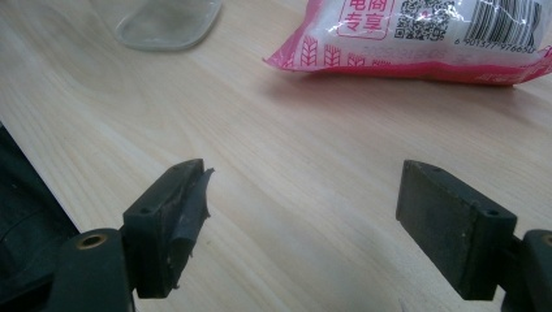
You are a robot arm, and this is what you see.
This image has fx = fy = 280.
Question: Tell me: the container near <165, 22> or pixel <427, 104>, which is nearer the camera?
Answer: Pixel <427, 104>.

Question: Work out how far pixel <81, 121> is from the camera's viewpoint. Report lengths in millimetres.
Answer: 171 mm.

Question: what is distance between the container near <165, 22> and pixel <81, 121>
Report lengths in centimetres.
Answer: 9.7 cm.

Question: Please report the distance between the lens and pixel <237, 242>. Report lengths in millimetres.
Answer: 128 mm.

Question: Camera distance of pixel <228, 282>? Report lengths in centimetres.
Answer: 12.0 cm.

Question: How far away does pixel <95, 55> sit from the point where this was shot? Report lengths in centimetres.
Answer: 20.1 cm.

